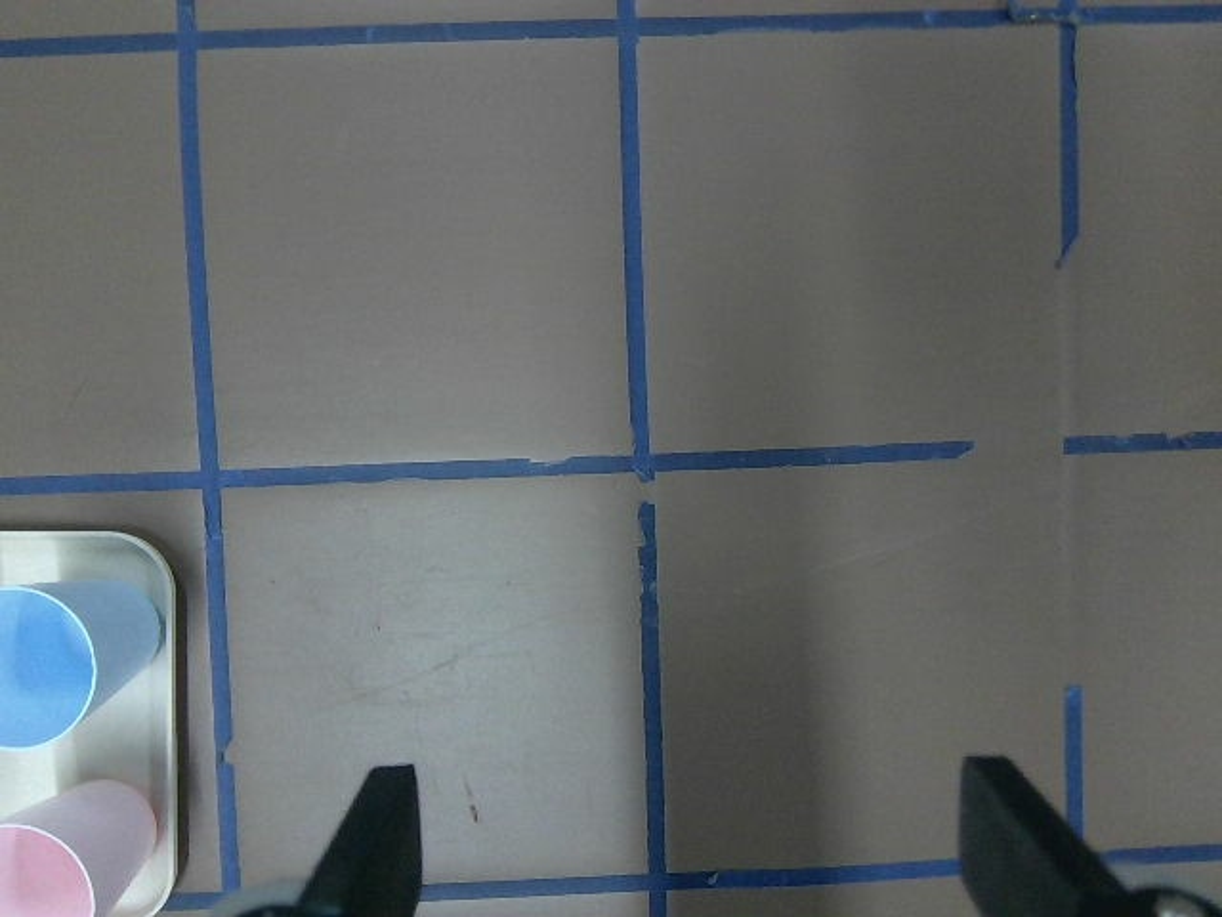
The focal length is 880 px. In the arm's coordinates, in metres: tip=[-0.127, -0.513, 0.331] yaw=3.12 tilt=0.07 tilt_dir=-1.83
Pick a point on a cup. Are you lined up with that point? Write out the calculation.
Cup: at (65, 677)
Going straight down, the gripper lands at: (629, 542)
Error right in the image ≈ -0.306 m
Error up in the image ≈ -0.068 m
Image right, in the arm's axes = (cos(yaw), sin(yaw)) = (cos(3.12), sin(3.12)) = (-1.000, 0.022)
Image up, in the arm's axes = (-sin(yaw), cos(yaw)) = (-0.022, -1.000)
Move = error right × image right + error up × image up = -0.306 × (-1.000, 0.022) + (-0.068) × (-0.022, -1.000) = (0.307, 0.061) m
Goal = tip + move = (-0.127, -0.513) + (0.307, 0.061) = (0.180, -0.452) m
Length of the move = √(0.307² + 0.061²) = 0.313 m
Lined up (within 0.02 m)? 0.313 ≥ 0.02, so no
